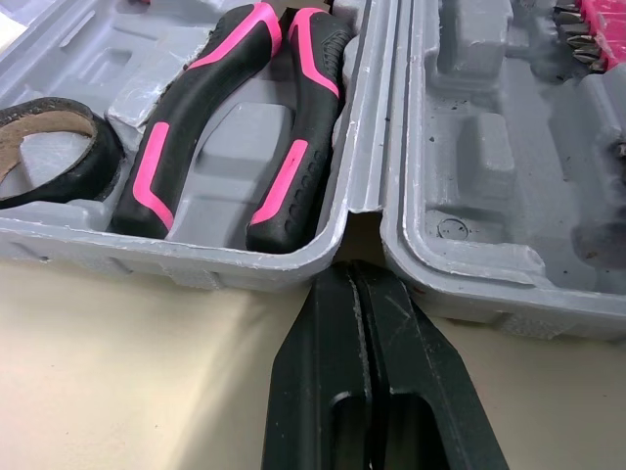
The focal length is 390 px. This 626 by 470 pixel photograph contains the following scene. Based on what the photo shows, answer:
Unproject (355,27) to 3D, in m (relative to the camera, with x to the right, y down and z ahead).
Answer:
(0.013, -0.070, 0.126)

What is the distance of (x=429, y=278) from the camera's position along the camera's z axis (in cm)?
7.2

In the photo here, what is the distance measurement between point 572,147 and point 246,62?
101 millimetres

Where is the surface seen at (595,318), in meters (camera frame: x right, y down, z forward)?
(0.052, 0.015, 0.071)

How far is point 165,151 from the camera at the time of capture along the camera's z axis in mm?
97

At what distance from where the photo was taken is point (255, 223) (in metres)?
0.084

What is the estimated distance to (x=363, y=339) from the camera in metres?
0.064

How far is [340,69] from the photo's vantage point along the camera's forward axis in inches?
4.52

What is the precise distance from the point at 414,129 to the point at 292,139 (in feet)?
0.100

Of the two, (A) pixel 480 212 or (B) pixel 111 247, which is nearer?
(B) pixel 111 247

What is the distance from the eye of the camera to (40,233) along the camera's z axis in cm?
8.2

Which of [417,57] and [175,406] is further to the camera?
[417,57]

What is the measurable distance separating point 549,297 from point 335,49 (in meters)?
0.092

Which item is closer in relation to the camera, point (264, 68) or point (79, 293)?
point (79, 293)

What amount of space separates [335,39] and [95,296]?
10.2cm

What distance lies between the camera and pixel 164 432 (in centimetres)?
8.2

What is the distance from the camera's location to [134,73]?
116 millimetres

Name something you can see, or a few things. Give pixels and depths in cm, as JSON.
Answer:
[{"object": "pliers", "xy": [297, 161], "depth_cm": 9.2}, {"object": "tape roll", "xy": [49, 148], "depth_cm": 10.6}]
